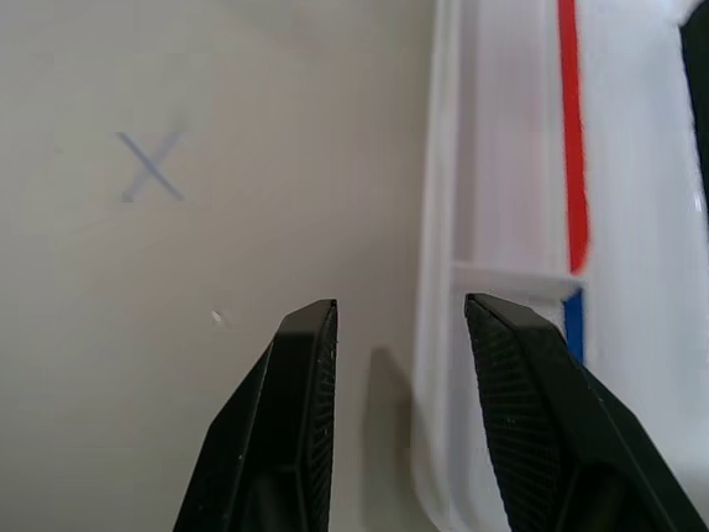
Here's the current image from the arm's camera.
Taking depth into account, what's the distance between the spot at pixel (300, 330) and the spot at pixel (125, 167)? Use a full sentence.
The direct distance between the spot at pixel (300, 330) and the spot at pixel (125, 167) works out to 82 mm.

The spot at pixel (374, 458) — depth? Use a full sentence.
Looking through the camera, the spot at pixel (374, 458) is about 105 mm away.

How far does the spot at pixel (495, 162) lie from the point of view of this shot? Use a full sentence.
The camera depth at the spot at pixel (495, 162) is 132 mm.

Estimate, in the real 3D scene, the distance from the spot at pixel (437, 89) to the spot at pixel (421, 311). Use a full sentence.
The distance from the spot at pixel (437, 89) to the spot at pixel (421, 311) is 68 mm.

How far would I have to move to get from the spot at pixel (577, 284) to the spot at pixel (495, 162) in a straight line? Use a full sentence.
As the crow flies, the spot at pixel (577, 284) to the spot at pixel (495, 162) is 39 mm.

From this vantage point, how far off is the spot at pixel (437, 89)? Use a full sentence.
The z-distance from the camera to the spot at pixel (437, 89) is 142 mm.

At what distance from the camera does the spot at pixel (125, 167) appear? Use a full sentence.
The spot at pixel (125, 167) is at a depth of 130 mm.

